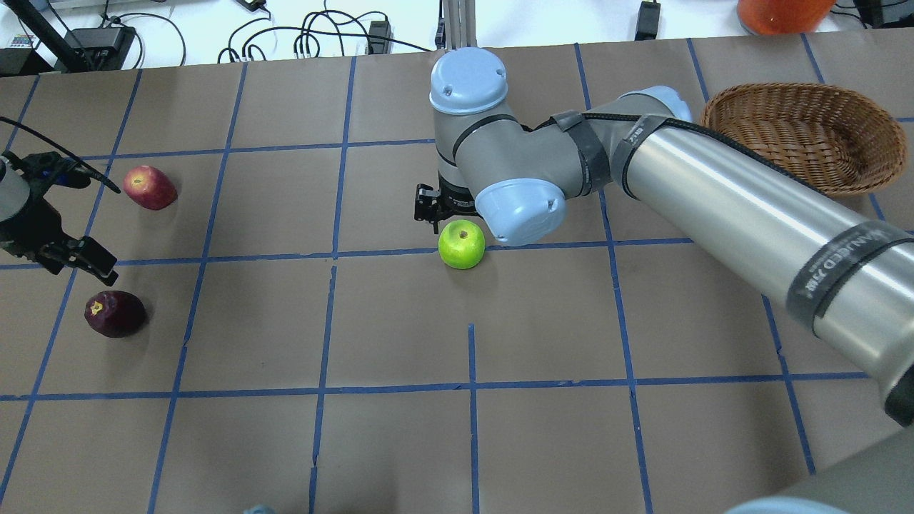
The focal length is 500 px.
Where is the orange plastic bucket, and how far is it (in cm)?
(758, 17), 111.8 cm
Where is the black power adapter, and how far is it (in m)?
(382, 28), 1.197 m
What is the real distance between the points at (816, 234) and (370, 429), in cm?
64.8
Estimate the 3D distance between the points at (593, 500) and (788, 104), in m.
0.791
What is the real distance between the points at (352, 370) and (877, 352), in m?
0.680
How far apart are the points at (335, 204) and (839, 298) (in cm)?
80.2
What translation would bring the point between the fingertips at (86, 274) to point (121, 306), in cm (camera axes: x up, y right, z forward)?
-5.4, 0.9, 6.3
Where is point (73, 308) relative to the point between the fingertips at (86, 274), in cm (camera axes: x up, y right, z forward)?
-6.4, -12.8, 14.1
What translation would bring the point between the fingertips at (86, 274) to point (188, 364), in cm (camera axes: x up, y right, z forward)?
-15.3, 10.1, 9.2
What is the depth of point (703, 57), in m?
1.036
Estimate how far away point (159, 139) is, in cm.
103.4
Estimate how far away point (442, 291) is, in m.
0.856
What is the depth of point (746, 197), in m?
0.348
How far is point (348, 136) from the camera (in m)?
1.000
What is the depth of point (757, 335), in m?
0.797
